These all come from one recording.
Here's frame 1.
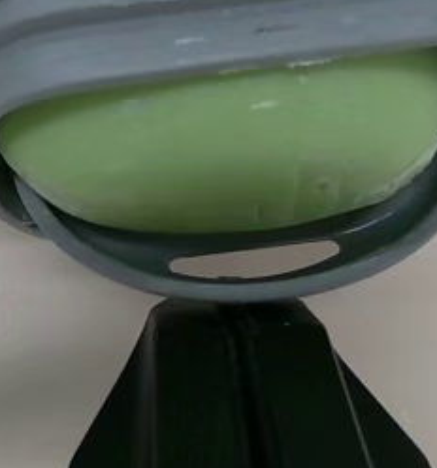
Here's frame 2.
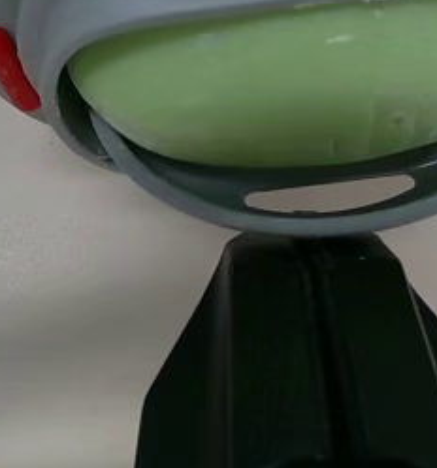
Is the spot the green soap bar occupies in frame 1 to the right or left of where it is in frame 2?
left

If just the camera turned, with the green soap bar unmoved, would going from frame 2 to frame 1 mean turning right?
yes

